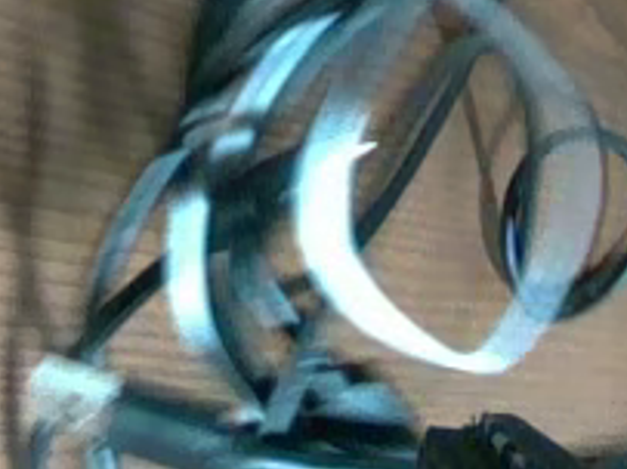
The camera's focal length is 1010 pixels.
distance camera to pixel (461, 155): 11.9 in.
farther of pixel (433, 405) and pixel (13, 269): Pixel (433, 405).
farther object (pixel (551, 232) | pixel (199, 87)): Pixel (551, 232).
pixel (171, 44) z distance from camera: 8.4 in.
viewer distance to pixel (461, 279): 12.3 in.
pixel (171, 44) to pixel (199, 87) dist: 0.5 in.
